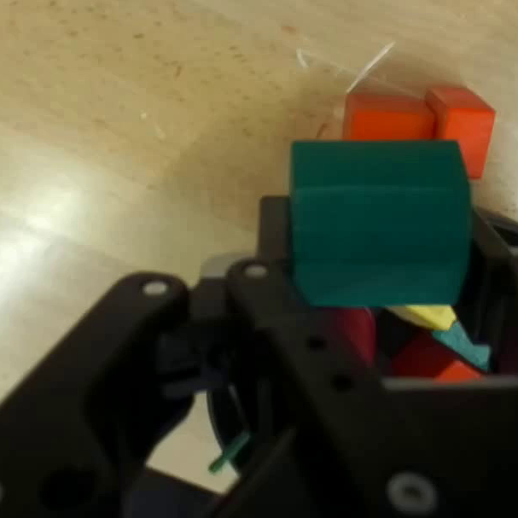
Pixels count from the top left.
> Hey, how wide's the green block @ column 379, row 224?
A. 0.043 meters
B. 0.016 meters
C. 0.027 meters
A
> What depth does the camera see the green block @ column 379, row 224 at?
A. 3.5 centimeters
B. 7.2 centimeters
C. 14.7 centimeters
C
